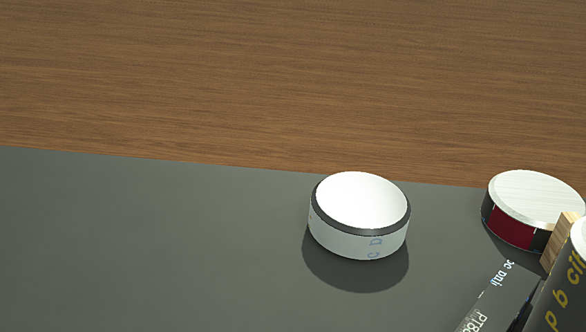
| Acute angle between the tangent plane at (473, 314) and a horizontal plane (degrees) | 0 |
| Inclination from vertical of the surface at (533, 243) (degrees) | 0 |
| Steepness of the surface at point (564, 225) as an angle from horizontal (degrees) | 90 |
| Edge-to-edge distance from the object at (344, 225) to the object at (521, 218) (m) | 0.076 |
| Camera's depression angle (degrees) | 35 |
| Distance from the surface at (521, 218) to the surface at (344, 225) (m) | 0.153 |
